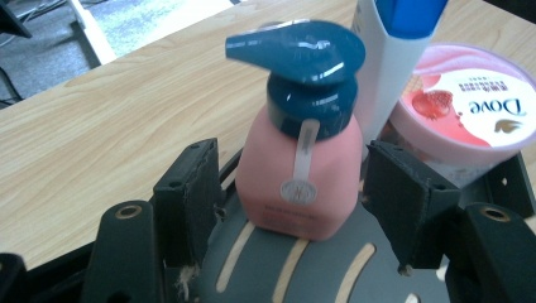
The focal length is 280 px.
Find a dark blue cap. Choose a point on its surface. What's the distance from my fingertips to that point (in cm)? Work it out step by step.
Where the fingertips would meet: at (291, 169), depth ≈ 11.4 cm
Dark blue cap: at (310, 51), depth ≈ 10.2 cm
Ahead = object depth - fingertip depth = 10.2 - 11.4 = -1.2 cm
Right of the fingertips ≈ 0.6 cm
Down from the fingertips ≈ -4.5 cm
Total distance = √(ahead² + right² + down²) = √((-1.2)² + 0.6² + (-4.5)²) = 4.7 cm
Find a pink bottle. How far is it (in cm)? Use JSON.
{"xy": [298, 168], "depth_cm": 14.2}
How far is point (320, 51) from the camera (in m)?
0.103
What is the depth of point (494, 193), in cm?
21.1
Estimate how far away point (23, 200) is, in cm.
23.0
